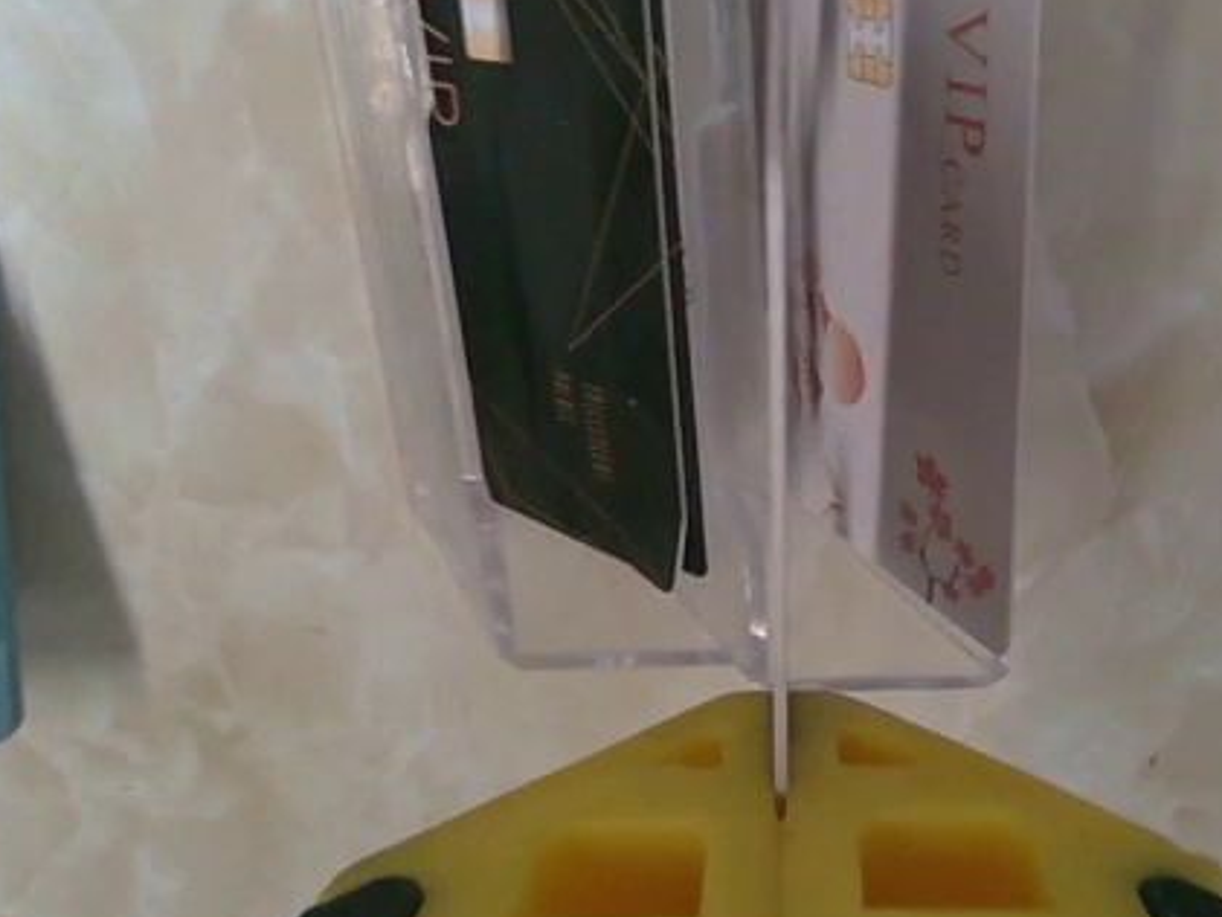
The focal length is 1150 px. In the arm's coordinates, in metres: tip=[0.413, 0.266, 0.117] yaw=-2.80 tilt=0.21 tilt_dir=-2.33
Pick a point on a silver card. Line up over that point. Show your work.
Silver card: at (924, 256)
Going straight down, the gripper lands at: (700, 453)
Error right in the image ≈ 0.027 m
Error up in the image ≈ 0.025 m
Image right, in the arm's axes = (cos(yaw), sin(yaw)) = (cos(-2.80), sin(-2.80)) = (-0.942, -0.335)
Image up, in the arm's axes = (-sin(yaw), cos(yaw)) = (0.335, -0.942)
Move = error right × image right + error up × image up = 0.027 × (-0.942, -0.335) + 0.025 × (0.335, -0.942) = (-0.017, -0.033) m
Target = tip + move = (0.413, 0.266) + (-0.017, -0.033) = (0.396, 0.233) m
Distance to move = √((-0.017)² + (-0.033)²) = 0.037 m
Lined up before the move (within 0.02 m)? 0.037 ≥ 0.02, so no
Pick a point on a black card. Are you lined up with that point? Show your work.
Black card: at (561, 224)
Going straight down, the gripper lands at: (700, 453)
Error right in the image ≈ -0.015 m
Error up in the image ≈ 0.027 m
Image right, in the arm's axes = (cos(yaw), sin(yaw)) = (cos(-2.80), sin(-2.80)) = (-0.942, -0.335)
Image up, in the arm's axes = (-sin(yaw), cos(yaw)) = (0.335, -0.942)
Move = error right × image right + error up × image up = -0.015 × (-0.942, -0.335) + 0.027 × (0.335, -0.942) = (0.023, -0.020) m
Target = tip + move = (0.413, 0.266) + (0.023, -0.020) = (0.436, 0.246) m
Distance to move = √(0.023² + (-0.020)²) = 0.030 m
Lined up (within 0.02 m)? 0.030 ≥ 0.02, so no
